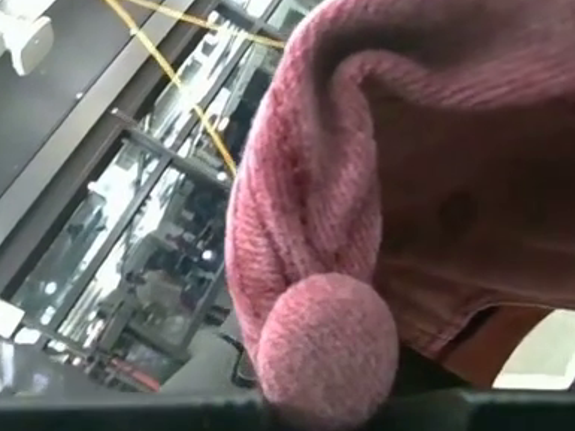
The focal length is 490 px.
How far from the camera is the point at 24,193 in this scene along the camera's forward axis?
2.897 m

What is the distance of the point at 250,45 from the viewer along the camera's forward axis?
149.63 inches

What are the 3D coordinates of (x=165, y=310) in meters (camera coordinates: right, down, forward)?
(-0.837, 0.648, 3.228)

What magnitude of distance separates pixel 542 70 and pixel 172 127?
353.9 centimetres

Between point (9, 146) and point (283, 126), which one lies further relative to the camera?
point (9, 146)

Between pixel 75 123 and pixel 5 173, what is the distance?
550 mm

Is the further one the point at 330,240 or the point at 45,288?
the point at 45,288

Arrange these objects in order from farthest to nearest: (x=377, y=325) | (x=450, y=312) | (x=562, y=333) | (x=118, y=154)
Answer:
(x=118, y=154)
(x=562, y=333)
(x=450, y=312)
(x=377, y=325)

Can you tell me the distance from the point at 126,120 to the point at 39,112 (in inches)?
22.12

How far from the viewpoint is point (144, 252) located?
3.238 meters

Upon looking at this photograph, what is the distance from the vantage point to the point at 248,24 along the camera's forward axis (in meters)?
3.855

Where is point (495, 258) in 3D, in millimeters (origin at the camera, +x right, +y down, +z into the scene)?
(56, 12, 139)

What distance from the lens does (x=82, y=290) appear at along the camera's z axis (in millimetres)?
3053

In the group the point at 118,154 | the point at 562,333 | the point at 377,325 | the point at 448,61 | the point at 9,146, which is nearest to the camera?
the point at 377,325

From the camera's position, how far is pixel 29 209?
9.591 feet

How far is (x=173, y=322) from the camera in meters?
3.235

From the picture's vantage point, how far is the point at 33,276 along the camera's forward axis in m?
2.982

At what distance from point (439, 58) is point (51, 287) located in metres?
3.345

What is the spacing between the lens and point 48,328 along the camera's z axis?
294.9 cm

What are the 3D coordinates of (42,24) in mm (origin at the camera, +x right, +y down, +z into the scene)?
(-975, -760, 1819)

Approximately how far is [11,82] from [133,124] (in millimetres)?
823

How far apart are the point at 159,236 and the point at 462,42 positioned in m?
3.338

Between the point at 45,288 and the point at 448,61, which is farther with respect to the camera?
the point at 45,288
